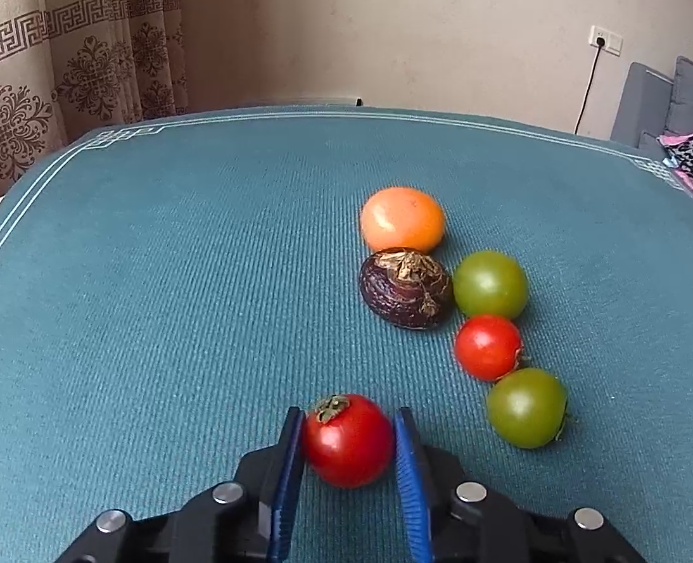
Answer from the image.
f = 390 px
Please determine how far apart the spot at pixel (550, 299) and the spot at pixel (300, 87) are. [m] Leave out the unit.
1.244

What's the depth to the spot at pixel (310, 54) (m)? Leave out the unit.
1.128

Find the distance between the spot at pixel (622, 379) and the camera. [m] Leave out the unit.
0.154

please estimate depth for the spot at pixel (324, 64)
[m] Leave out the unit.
1.157

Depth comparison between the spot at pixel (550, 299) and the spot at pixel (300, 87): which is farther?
spot at pixel (300, 87)

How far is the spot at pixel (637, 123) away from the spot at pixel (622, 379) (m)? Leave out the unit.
1.655

